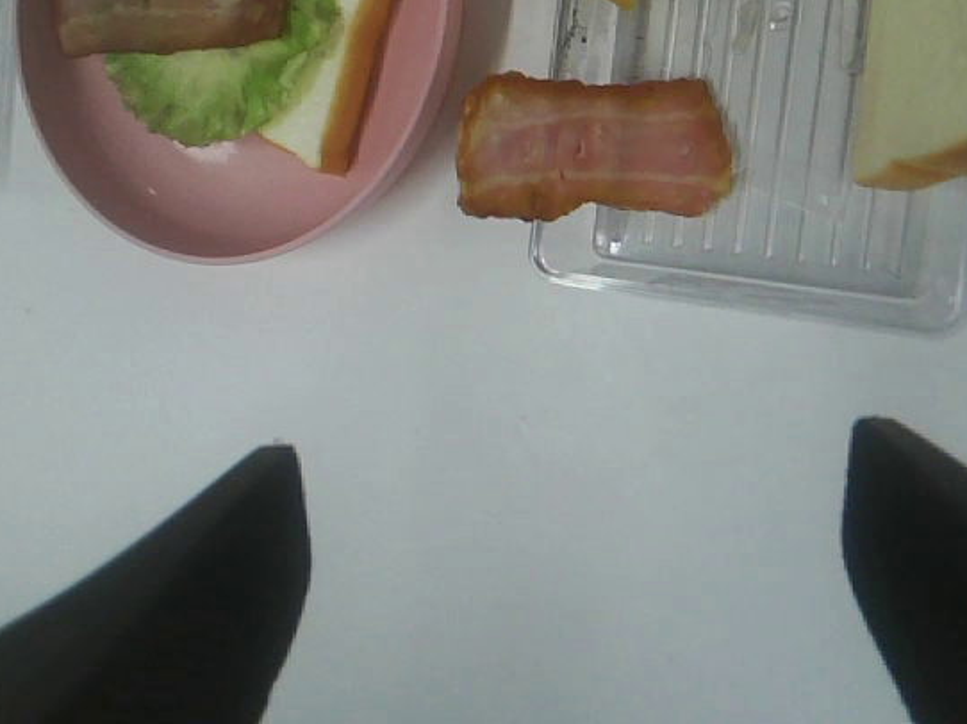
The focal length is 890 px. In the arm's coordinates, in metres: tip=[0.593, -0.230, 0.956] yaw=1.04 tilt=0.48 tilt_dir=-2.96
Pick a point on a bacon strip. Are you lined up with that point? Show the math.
Bacon strip: at (548, 148)
Going straight down, the gripper lands at: (730, 347)
Offset right in the picture ≈ -0.048 m
Offset up in the picture ≈ 0.064 m
Picture right, in the arm's axes = (cos(yaw), sin(yaw)) = (cos(1.04), sin(1.04)) = (0.506, 0.862)
Picture up, in the arm's axes = (-sin(yaw), cos(yaw)) = (-0.862, 0.506)
Move = offset right × picture right + offset up × picture up = -0.048 × (0.506, 0.862) + 0.064 × (-0.862, 0.506) = (-0.079, -0.009) m
New position = tip + move = (0.593, -0.230) + (-0.079, -0.009) = (0.514, -0.239) m
Distance to move = √((-0.079)² + (-0.009)²) = 0.080 m
Lined up (within 0.02 m)? 0.080 ≥ 0.02, so no
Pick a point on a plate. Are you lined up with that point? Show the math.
Plate: at (231, 202)
Going straight down, the gripper lands at: (730, 347)
Offset right in the picture ≈ -0.204 m
Offset up in the picture ≈ 0.054 m
Picture right, in the arm's axes = (cos(yaw), sin(yaw)) = (cos(1.04), sin(1.04)) = (0.506, 0.862)
Picture up, in the arm's axes = (-sin(yaw), cos(yaw)) = (-0.862, 0.506)
Move = offset right × picture right + offset up × picture up = -0.204 × (0.506, 0.862) + 0.054 × (-0.862, 0.506) = (-0.150, -0.149) m
New position = tip + move = (0.593, -0.230) + (-0.150, -0.149) = (0.443, -0.379) m
Distance to move = √((-0.150)² + (-0.149)²) = 0.211 m
Lined up (within 0.02 m)? 0.211 ≥ 0.02, so no
